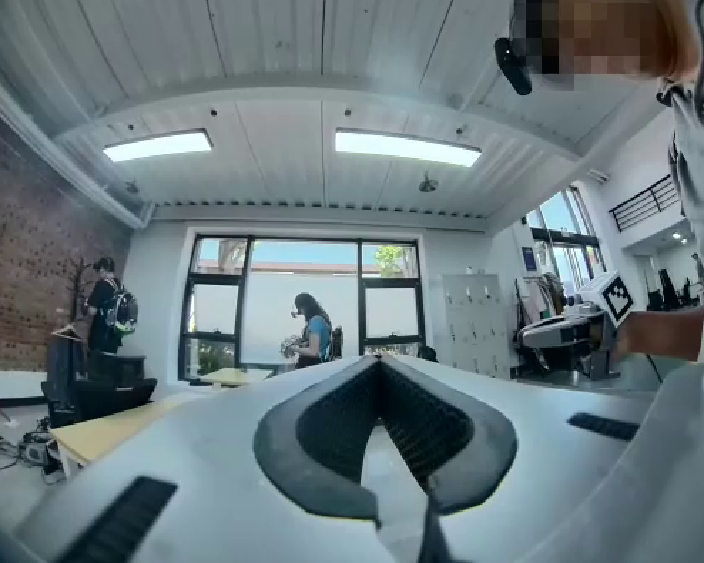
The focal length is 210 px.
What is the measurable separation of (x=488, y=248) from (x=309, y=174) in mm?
2871

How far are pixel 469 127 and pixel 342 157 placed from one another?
121.0cm

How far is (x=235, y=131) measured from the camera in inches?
59.18

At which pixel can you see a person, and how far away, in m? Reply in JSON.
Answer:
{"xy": [312, 331], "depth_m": 1.812}

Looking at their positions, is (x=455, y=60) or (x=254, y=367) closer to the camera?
(x=455, y=60)

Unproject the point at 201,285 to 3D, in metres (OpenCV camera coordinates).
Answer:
(-2.170, 0.110, 2.826)

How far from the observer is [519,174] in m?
1.902

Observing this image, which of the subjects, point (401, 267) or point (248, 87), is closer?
point (248, 87)

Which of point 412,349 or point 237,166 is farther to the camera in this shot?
point 412,349

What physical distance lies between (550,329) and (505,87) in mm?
1866

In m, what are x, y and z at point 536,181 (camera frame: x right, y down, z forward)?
(2.215, -1.149, 1.865)

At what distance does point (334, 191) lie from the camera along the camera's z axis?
2431 millimetres

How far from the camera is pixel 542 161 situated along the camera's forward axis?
5.359ft

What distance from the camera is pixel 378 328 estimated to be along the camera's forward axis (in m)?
2.963

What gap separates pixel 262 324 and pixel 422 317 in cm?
220.3

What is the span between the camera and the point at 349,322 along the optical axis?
2.931 m

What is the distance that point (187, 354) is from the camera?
265.2 centimetres

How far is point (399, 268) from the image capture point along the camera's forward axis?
123.33 inches
